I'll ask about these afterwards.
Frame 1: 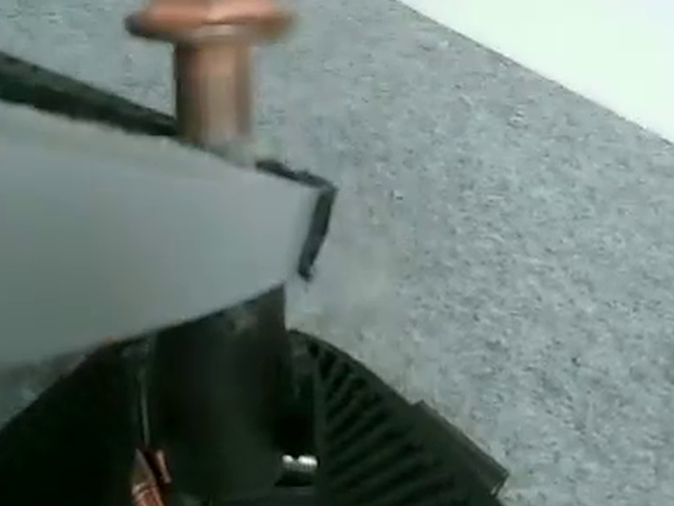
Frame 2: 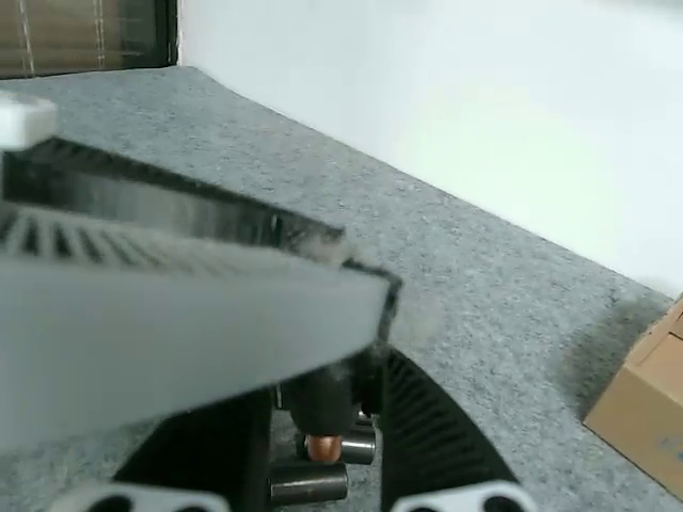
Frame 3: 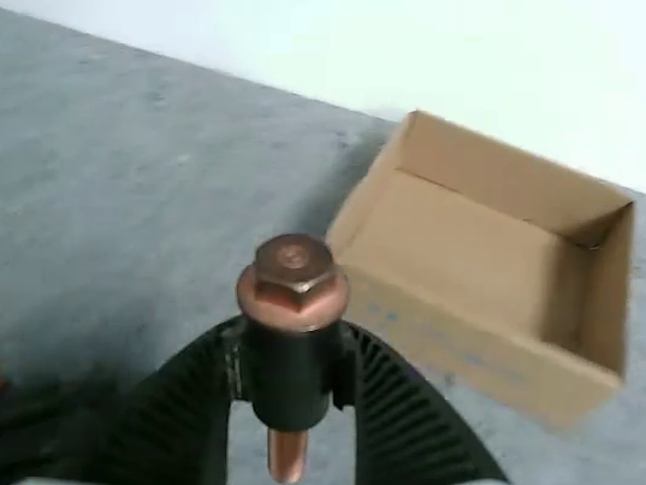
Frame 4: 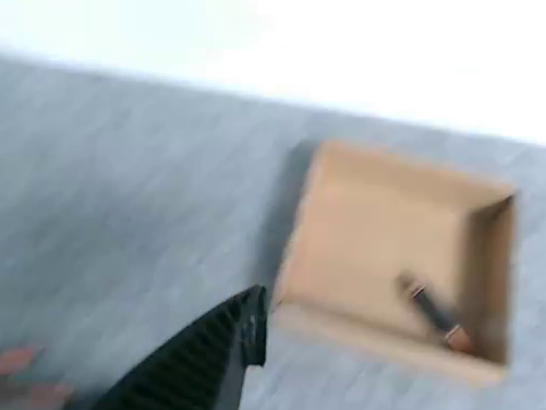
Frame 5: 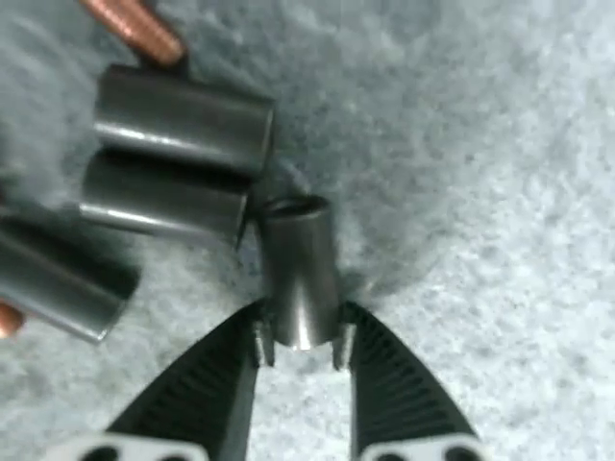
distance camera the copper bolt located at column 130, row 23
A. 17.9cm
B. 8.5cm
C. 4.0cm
B. 8.5cm
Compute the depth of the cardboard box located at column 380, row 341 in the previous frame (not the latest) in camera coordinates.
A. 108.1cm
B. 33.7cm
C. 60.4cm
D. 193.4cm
B. 33.7cm
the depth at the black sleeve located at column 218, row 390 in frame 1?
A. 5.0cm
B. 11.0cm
B. 11.0cm
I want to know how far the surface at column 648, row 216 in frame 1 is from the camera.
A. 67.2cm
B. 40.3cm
B. 40.3cm
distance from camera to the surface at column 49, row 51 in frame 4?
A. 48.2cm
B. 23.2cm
A. 48.2cm
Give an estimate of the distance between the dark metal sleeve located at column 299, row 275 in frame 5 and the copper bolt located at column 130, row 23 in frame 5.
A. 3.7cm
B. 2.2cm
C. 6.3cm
C. 6.3cm
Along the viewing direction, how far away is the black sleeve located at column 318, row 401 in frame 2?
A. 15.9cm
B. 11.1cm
B. 11.1cm
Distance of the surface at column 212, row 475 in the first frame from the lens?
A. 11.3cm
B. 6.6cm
A. 11.3cm
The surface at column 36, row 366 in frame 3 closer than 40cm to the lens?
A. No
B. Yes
B. Yes
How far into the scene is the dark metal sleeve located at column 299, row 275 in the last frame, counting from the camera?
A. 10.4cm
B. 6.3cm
A. 10.4cm
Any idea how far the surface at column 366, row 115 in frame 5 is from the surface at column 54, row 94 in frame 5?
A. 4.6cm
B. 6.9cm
B. 6.9cm
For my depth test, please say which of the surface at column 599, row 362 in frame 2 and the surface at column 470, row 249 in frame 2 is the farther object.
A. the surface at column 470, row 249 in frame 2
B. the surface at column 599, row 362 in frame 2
A. the surface at column 470, row 249 in frame 2
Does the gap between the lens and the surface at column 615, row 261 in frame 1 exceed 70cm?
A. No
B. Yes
A. No
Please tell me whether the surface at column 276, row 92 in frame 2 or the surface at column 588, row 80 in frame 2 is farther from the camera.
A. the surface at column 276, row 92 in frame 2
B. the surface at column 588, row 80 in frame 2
A. the surface at column 276, row 92 in frame 2
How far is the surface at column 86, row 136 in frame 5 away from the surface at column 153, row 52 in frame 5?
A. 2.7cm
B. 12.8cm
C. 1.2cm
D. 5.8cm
A. 2.7cm
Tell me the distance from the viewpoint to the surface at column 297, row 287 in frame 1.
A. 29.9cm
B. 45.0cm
A. 29.9cm
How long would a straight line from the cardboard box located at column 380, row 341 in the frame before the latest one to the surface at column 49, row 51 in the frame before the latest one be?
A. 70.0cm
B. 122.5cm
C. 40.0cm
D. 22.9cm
C. 40.0cm
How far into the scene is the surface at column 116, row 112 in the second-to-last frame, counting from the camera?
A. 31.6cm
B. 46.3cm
B. 46.3cm
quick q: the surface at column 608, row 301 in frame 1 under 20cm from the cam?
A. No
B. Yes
A. No
